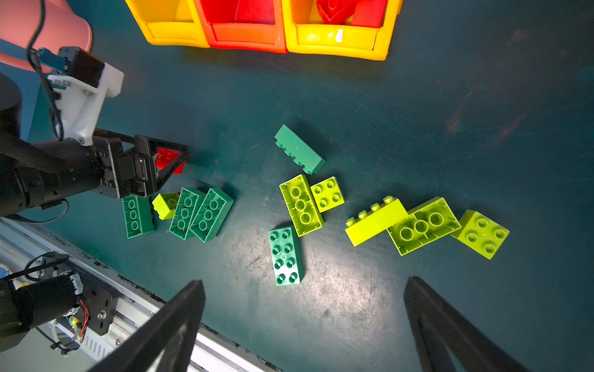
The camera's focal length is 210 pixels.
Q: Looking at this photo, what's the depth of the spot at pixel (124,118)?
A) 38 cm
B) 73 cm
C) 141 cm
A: A)
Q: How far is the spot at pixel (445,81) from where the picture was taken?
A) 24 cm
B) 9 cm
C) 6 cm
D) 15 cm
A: A)
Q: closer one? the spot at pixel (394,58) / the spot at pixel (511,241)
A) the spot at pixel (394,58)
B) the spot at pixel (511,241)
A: B)
